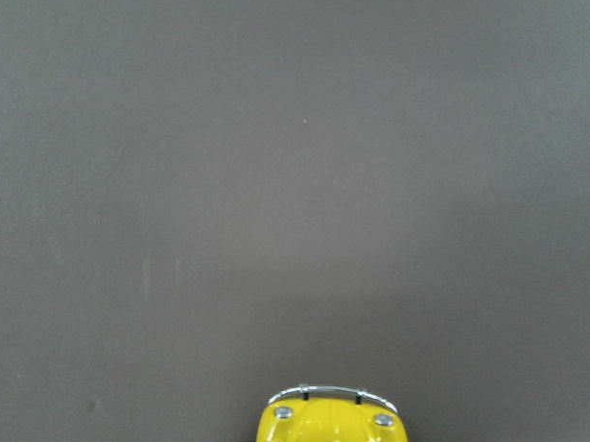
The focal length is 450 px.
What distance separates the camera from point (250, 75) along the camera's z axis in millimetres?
206

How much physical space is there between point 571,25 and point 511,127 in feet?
0.246

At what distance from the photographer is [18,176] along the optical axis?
0.183 meters

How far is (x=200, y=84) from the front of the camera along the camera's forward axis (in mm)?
203

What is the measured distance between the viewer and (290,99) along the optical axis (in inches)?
8.01

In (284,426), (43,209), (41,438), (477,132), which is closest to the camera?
(284,426)

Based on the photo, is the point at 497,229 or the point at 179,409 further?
the point at 497,229

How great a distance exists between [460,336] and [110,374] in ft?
0.434

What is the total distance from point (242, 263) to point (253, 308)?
0.019m

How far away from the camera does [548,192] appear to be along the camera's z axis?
19.7cm

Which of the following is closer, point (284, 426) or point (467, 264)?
point (284, 426)

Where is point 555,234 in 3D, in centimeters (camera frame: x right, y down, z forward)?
(11.2, 0.6, 19.0)

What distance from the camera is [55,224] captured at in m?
0.177

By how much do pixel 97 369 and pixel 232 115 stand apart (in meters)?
0.117

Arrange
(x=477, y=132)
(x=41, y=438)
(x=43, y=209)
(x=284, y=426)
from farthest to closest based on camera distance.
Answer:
(x=477, y=132) > (x=43, y=209) > (x=41, y=438) > (x=284, y=426)

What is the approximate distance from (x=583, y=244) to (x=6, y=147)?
0.814ft

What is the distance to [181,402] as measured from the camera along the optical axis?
0.159m

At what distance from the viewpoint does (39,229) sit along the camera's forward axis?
0.176m

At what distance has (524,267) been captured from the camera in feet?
0.605

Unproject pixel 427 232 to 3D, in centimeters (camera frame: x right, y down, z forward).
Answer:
(5.6, 0.5, 18.7)

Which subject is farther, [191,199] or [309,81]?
[309,81]

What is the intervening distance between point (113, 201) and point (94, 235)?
16mm

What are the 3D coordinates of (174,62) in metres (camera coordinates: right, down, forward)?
(-0.056, -0.073, 0.206)
